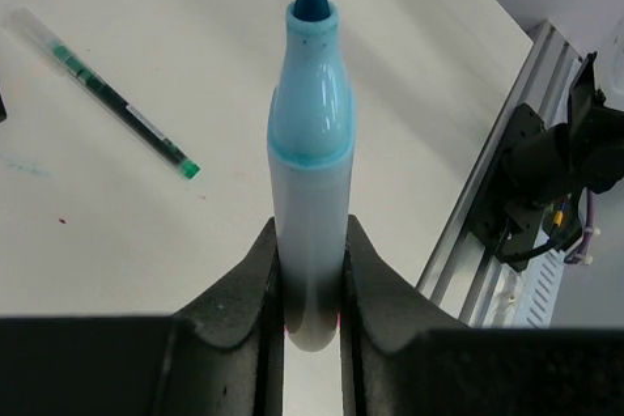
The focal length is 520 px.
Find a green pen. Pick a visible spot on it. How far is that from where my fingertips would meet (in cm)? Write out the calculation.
Where the fingertips would meet: at (311, 227), depth ≈ 14.9 cm
Green pen: at (24, 20), depth ≈ 30.7 cm
Forward = object depth − fingertip depth = 30.7 − 14.9 = 15.8 cm
Right of the fingertips ≈ -17.6 cm
Down from the fingertips ≈ -10.5 cm
Distance = √(forward² + right² + down²) = √(15.8² + (-17.6)² + (-10.5)²) = 25.9 cm
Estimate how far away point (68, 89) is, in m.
0.306
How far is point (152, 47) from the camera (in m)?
0.349
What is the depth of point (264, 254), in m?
0.112
